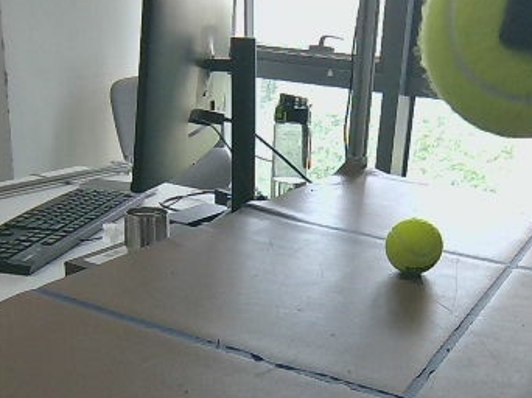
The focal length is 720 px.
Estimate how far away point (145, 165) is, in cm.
99.5
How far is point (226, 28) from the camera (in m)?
1.235
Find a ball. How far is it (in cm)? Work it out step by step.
Location: (413, 246)
Edge pixels: (386, 246), (442, 246)
Size in pixels = 442 - 386 = 56 px
Real size ≈ 6.4 cm
Depth = focal length * real size / size in pixels = 720 * 6.4 / 56 = 82.3 cm
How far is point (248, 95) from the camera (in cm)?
114.2
